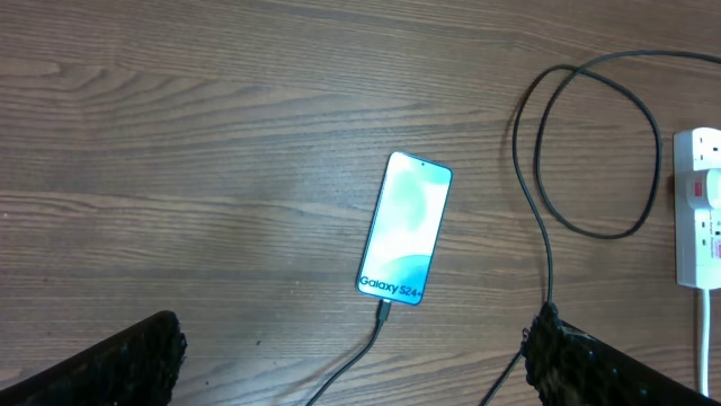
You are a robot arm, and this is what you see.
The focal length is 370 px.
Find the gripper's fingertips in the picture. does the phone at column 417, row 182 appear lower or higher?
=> higher
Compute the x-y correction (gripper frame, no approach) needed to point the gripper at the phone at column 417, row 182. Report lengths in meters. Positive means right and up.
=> (0.062, -0.085)
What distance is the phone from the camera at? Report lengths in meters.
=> 0.405
